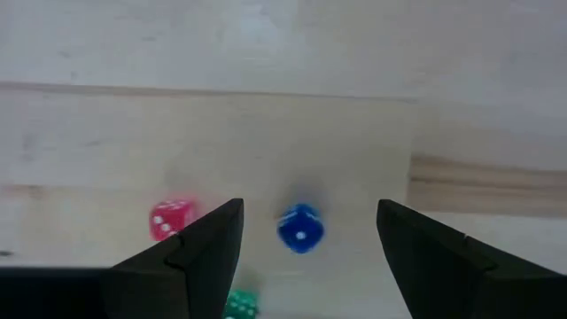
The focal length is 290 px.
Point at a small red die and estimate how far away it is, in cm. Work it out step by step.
Location: (170, 218)
Edge pixels: (149, 227), (196, 202)
Span in the image = √((196 − 149)² + (227 − 202)²) = 53 px
Actual span ≈ 2.0 cm
Distance = focal length × actual span ÷ span in the image = 290 × 2.0 ÷ 53 = 10.9 cm
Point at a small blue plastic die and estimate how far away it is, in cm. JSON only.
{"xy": [301, 228], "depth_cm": 10.9}
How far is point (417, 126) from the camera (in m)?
0.110
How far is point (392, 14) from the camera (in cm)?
10.4
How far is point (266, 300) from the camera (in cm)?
12.9
